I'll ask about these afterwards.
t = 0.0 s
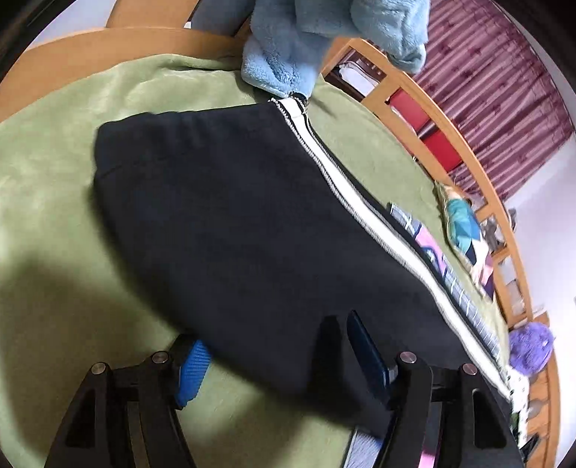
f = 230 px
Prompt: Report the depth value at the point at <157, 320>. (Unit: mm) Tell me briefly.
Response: About 80 mm from the camera.

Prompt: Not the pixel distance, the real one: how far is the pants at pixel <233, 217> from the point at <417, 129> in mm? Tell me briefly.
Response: About 2036 mm, straight-line.

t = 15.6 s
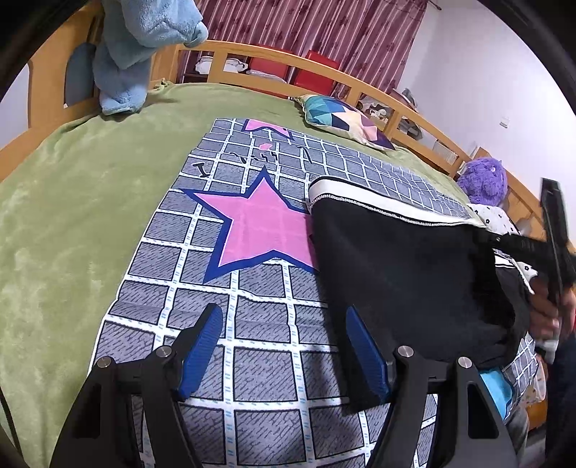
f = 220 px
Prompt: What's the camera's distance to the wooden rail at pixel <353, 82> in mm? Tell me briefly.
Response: The depth is 781 mm.

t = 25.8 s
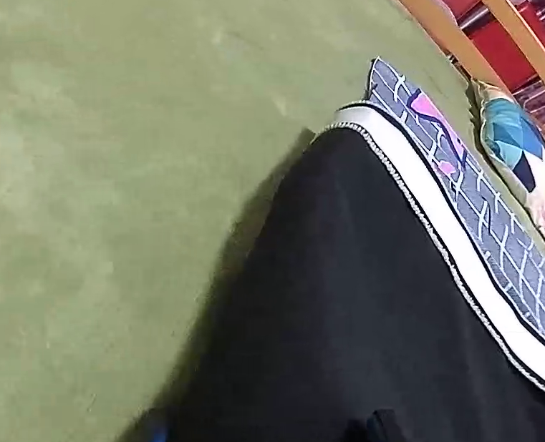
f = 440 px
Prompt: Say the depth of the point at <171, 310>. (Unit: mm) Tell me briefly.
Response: Around 127 mm.

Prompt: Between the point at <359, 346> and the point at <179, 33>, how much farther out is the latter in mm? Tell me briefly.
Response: Close to 88 mm.

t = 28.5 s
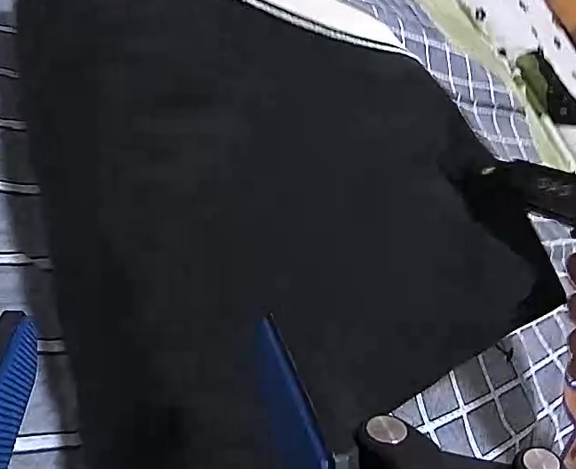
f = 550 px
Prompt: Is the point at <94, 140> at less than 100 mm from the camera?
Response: Nope.

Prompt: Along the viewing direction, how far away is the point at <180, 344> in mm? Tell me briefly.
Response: 185 mm.

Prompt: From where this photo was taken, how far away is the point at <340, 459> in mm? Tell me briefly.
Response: Estimated at 80 mm.

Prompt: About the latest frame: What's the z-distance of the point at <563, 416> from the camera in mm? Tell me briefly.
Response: It's roughly 441 mm from the lens.

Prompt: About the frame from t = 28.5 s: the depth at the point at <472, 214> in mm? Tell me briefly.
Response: The point at <472, 214> sits about 318 mm away.

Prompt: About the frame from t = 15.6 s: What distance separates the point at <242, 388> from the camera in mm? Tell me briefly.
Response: Approximately 107 mm.

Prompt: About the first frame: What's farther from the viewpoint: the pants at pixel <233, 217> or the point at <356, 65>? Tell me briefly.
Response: That would be the point at <356, 65>.

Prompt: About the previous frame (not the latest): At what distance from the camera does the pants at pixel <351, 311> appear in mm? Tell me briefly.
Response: 152 mm from the camera.

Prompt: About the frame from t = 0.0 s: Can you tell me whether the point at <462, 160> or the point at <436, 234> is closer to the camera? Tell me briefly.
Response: That's the point at <436, 234>.

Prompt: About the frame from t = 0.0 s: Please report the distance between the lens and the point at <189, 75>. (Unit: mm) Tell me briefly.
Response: Close to 190 mm.

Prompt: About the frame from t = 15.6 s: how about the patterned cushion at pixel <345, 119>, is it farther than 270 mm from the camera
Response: Yep.

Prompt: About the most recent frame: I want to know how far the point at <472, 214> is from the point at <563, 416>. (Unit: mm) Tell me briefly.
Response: 261 mm

